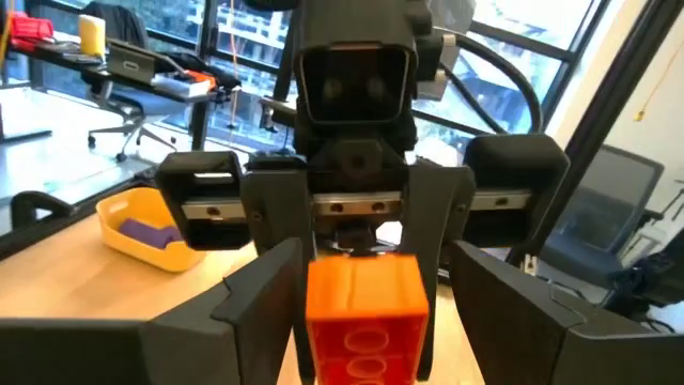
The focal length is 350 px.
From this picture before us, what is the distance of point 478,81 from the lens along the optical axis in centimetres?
331.0

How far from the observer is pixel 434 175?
0.162 metres

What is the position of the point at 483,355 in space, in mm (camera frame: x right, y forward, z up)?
(34, 84, -39)

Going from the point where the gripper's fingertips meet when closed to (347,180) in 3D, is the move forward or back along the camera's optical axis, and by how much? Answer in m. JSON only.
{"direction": "forward", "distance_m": 0.075}

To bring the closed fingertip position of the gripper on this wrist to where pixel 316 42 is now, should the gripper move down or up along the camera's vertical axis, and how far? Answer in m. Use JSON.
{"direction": "up", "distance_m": 0.083}

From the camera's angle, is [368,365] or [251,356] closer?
[251,356]

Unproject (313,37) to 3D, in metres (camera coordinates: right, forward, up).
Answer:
(-0.013, 0.143, 0.066)

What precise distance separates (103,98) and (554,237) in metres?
3.435

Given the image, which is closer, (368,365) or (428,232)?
(368,365)

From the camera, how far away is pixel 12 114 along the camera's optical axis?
2898 mm

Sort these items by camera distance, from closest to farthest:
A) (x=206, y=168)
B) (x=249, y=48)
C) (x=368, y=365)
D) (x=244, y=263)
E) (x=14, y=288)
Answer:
(x=368, y=365) < (x=206, y=168) < (x=14, y=288) < (x=244, y=263) < (x=249, y=48)

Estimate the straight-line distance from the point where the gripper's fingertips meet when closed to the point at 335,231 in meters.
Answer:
0.081

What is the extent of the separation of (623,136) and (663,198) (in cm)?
60.0

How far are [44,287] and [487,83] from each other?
11.726 ft

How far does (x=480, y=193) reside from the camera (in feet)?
0.599

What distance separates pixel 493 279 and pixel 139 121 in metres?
3.395

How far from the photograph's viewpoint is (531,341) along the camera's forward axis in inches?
2.58

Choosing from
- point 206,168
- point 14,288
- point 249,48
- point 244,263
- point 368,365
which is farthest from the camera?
point 249,48

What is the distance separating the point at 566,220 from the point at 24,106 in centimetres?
457.4

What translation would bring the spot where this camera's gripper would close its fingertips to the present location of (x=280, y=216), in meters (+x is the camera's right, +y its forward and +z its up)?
(-0.041, 0.056, 0.009)

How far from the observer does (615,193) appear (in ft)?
6.741

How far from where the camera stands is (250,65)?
3338 mm

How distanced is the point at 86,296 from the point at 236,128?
316.2 cm

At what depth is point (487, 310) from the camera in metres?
0.081

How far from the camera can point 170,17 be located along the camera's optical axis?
3.236 meters

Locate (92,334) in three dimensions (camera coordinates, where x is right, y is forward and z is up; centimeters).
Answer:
(-2.6, 3.5, -1.4)

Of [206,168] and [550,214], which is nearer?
[206,168]
